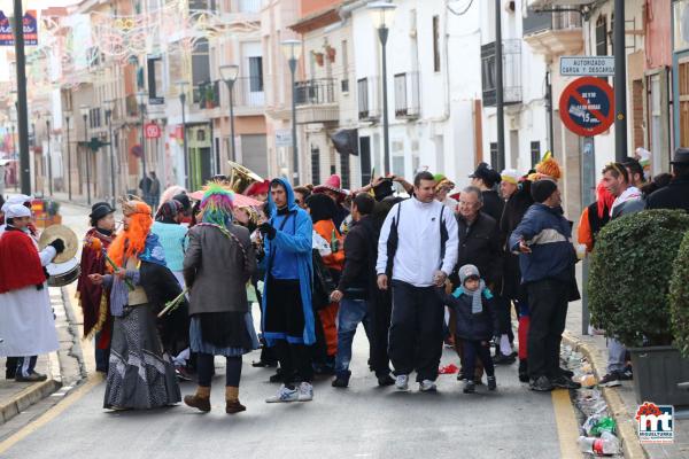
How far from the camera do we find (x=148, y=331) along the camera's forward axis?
12.6 metres

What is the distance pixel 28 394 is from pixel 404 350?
3.22 m

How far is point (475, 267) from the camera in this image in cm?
1294

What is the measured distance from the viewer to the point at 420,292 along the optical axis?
41.8 ft

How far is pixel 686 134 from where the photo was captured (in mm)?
23234

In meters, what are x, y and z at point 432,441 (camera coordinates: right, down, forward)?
(0.58, 1.40, 10.48)

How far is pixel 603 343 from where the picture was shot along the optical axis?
48.7 feet

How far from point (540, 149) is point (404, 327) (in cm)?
2281

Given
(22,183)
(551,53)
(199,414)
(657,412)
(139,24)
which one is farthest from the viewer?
(139,24)

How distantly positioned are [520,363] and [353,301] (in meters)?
1.53

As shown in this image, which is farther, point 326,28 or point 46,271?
point 326,28

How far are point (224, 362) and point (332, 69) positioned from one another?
40.2m

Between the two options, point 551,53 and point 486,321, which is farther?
point 551,53

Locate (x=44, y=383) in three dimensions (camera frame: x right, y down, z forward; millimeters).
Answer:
(-2654, 1365, 13992)

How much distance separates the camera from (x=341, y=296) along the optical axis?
13172mm

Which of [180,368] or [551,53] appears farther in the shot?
[551,53]

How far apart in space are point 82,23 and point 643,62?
188 feet

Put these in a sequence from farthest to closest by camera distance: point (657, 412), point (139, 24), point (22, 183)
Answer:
point (139, 24) > point (22, 183) > point (657, 412)

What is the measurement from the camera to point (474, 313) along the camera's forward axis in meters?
12.8

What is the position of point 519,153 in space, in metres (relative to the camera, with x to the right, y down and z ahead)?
(4.12, -1.80, 37.28)

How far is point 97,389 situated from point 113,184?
65.5m

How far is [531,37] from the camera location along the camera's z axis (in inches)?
1249

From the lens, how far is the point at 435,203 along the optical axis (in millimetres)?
12828
